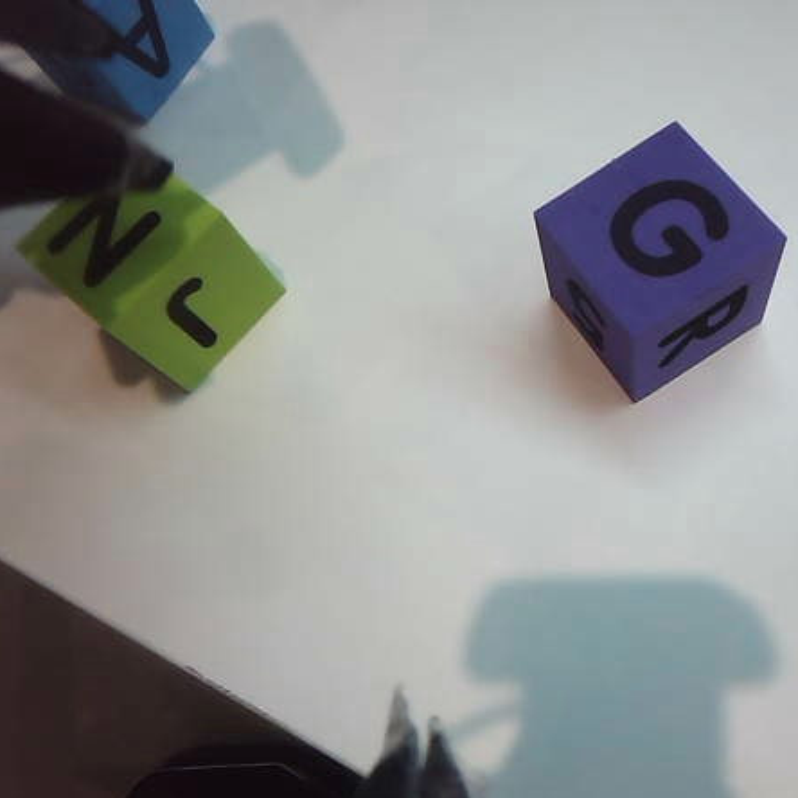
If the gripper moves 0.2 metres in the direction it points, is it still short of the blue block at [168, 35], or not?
yes

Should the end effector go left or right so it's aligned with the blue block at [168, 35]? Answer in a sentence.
Relative to my fingers, the blue block at [168, 35] is on my left.

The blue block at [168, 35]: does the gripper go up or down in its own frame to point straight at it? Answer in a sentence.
To aim directly at the blue block at [168, 35], the end effector must shift, in its own frame, up.

